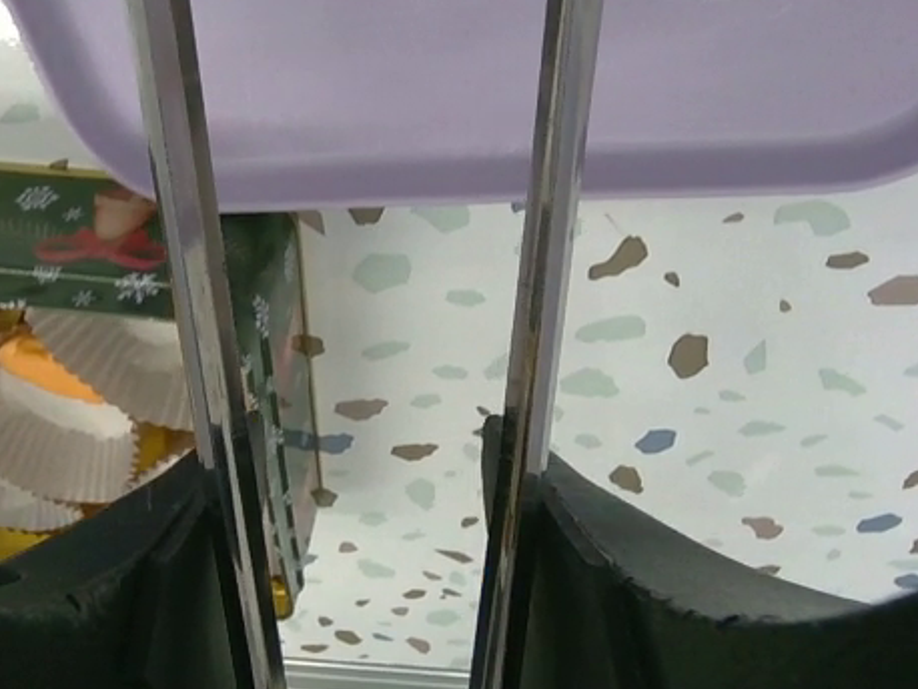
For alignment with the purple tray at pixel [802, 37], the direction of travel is right.
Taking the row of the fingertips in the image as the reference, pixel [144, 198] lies above it.
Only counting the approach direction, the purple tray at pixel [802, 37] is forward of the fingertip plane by 3.1 inches.
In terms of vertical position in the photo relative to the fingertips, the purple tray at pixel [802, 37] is further up.
